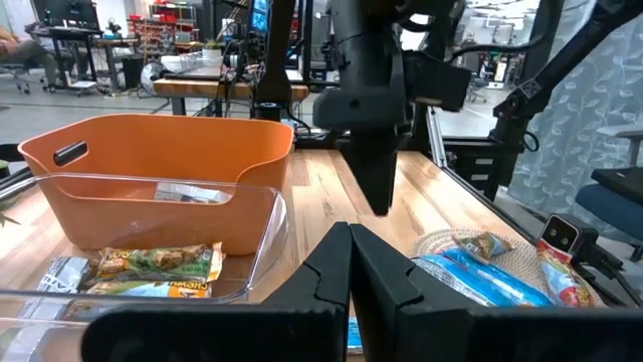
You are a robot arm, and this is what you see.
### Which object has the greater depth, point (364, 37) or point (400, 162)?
Point (400, 162)

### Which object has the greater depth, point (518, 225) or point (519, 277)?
Point (518, 225)

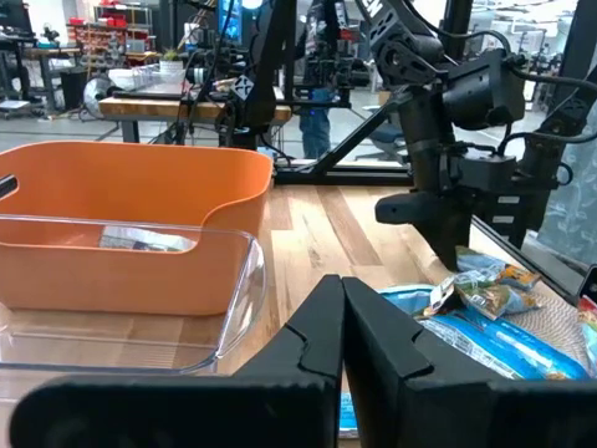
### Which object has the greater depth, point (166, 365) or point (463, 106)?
Point (463, 106)

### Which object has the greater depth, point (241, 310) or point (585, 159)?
Point (585, 159)

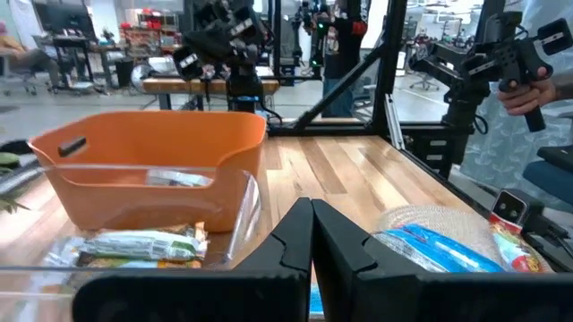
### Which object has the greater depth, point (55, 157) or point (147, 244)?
Point (55, 157)

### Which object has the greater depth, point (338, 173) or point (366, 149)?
Point (366, 149)

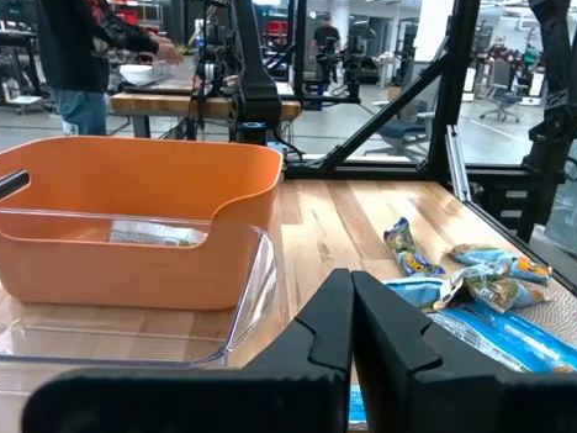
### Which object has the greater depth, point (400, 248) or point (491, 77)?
Point (491, 77)

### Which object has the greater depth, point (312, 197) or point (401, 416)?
Point (312, 197)

